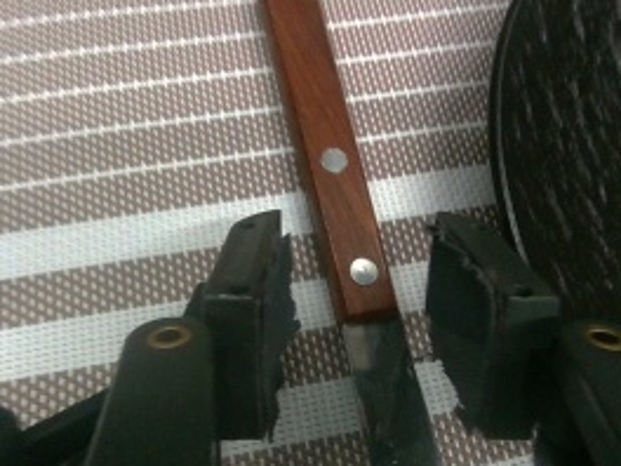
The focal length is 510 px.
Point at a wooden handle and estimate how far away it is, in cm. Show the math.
Position in the image: (337, 189)
Opposite edges: (297, 152), (354, 138)
Apparent span = sqrt((354 - 297)**2 + (152 - 138)**2) = 59 px
True span ~ 1.4 cm
Distance from the camera = focal length * true span / apparent span = 510 * 1.4 / 59 = 12.1 cm
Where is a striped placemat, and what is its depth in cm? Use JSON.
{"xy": [111, 142], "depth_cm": 12.7}
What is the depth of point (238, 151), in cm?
12.8
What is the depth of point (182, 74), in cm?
13.6
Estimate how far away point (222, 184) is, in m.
0.125
